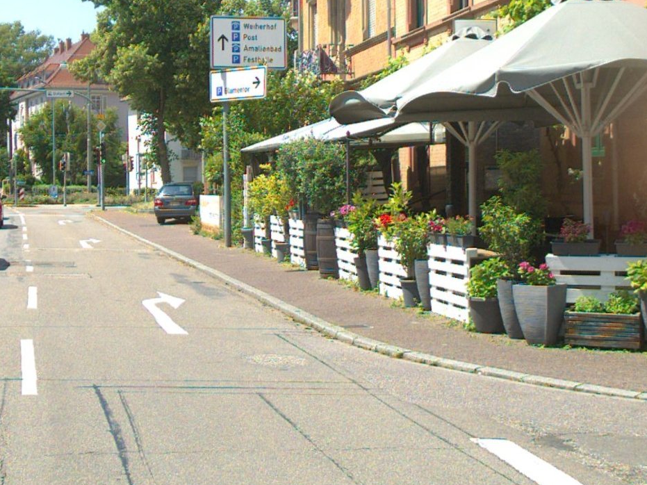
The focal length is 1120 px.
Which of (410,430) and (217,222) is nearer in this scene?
(410,430)

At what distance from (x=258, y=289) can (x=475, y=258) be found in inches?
199

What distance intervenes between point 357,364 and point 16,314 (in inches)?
192

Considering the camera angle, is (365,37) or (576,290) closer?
(576,290)

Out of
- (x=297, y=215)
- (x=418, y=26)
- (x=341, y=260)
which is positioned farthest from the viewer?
(x=418, y=26)

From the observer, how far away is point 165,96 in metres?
52.7

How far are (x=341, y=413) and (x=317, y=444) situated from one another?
0.92 metres

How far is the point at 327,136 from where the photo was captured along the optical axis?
18.6 metres

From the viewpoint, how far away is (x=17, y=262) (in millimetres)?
22122

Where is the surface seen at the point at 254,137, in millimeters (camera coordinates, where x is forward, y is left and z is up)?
(26279, 1628, 2356)

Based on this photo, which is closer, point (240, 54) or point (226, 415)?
point (226, 415)

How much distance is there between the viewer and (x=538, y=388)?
9.36 m

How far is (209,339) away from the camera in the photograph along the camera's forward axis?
11.6 meters

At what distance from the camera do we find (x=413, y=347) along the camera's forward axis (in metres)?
11.5

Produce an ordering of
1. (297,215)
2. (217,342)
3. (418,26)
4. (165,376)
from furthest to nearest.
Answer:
(418,26) > (297,215) > (217,342) > (165,376)

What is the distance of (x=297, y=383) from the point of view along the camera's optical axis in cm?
909

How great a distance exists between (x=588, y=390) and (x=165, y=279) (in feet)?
34.5

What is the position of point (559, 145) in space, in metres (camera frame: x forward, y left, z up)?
(18.83, -3.83, 1.53)

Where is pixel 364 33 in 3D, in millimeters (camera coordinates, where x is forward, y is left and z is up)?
(29356, -1072, 5190)

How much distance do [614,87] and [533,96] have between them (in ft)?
8.23

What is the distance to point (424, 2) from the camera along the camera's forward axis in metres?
24.6

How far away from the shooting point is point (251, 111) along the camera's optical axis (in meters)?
26.2

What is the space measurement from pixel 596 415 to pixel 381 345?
359 cm
